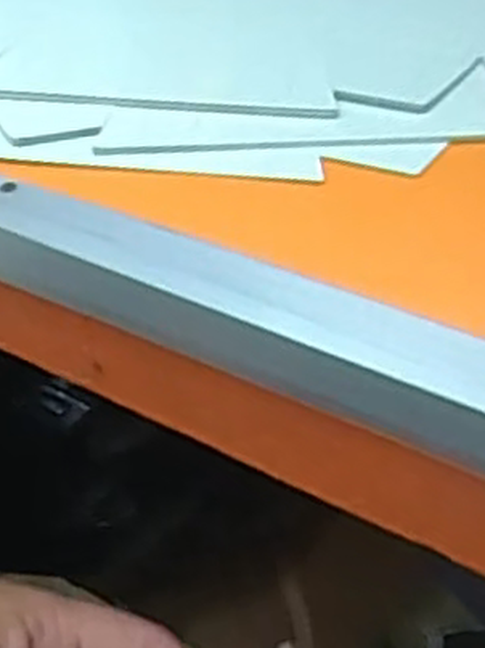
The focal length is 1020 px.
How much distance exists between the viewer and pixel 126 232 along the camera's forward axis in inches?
9.65

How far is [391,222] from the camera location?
0.269 meters

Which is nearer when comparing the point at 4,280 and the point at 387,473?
the point at 387,473

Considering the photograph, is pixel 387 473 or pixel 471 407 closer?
pixel 471 407

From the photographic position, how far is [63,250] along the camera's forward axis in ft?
0.784

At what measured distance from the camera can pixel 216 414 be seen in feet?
0.815

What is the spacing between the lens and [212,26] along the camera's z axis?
0.429 meters

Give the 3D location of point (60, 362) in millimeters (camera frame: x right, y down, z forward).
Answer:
(-49, 10, 274)

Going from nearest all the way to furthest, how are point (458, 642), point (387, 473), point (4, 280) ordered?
point (387, 473) < point (4, 280) < point (458, 642)

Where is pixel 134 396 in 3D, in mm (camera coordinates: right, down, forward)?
(-28, 19, 266)

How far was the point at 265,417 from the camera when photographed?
0.239 meters

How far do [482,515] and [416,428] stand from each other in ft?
0.078

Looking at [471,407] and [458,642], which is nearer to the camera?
[471,407]

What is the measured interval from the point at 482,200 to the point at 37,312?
0.383 feet

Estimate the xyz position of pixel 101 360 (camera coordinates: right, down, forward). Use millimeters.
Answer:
(-37, 10, 264)

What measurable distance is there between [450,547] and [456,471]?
0.99 inches

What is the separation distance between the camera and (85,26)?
411 millimetres

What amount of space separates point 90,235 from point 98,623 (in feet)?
0.357

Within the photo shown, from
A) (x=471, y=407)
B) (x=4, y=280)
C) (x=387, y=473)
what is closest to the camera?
(x=471, y=407)

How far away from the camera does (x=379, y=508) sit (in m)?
0.238

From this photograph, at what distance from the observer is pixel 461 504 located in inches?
8.64

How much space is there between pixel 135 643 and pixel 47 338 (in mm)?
87

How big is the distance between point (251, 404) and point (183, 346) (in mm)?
20
